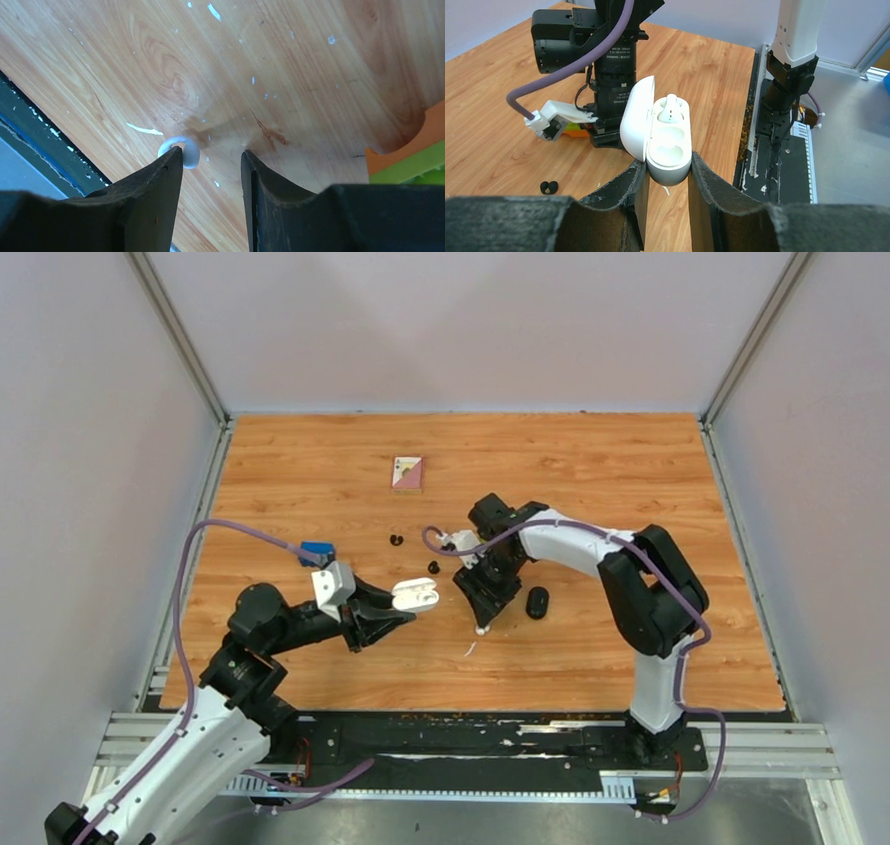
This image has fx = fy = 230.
To line the gripper up with the orange-and-green plastic toy at pixel (410, 158), it needs to move 8.0 cm right.
